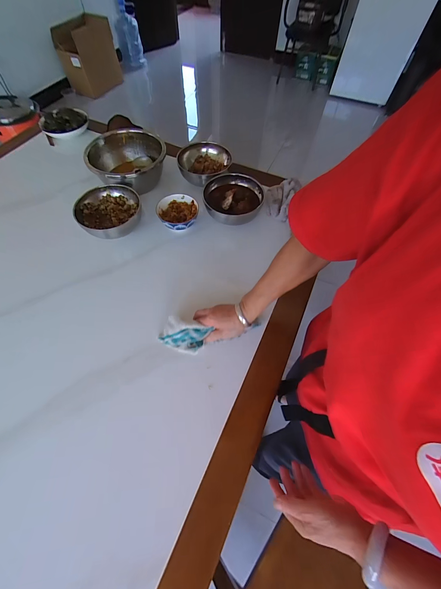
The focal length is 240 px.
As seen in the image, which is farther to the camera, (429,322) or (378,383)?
(378,383)

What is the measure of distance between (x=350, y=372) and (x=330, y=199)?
203 millimetres

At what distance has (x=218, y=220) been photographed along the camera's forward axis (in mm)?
681

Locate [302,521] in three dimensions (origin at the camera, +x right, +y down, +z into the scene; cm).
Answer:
(11.5, 32.0, 34.0)

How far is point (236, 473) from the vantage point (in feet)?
1.37

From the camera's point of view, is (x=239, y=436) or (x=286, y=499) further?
(x=239, y=436)

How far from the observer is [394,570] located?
0.890 ft

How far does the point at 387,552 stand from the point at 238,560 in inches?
29.99

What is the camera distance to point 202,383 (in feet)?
1.65

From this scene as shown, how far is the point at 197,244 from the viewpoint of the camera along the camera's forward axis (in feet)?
2.25

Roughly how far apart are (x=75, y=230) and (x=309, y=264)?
604 mm

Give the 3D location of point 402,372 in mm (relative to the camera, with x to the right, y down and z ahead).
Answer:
(132, 57, 176)

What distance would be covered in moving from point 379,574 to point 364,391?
0.823 feet

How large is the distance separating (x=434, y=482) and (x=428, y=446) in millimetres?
23

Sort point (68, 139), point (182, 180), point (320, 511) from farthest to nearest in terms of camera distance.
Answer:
point (68, 139)
point (182, 180)
point (320, 511)

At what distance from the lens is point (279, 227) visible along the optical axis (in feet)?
2.32

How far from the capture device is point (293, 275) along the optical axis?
41.8 centimetres

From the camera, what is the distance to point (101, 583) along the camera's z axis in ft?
1.17

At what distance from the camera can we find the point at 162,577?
0.36 meters

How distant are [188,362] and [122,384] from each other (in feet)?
0.46

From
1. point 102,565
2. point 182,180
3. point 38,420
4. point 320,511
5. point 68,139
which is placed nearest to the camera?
point 320,511

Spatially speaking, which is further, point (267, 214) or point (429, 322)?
point (267, 214)

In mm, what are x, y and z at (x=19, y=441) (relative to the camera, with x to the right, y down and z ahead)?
(-374, 273, 449)
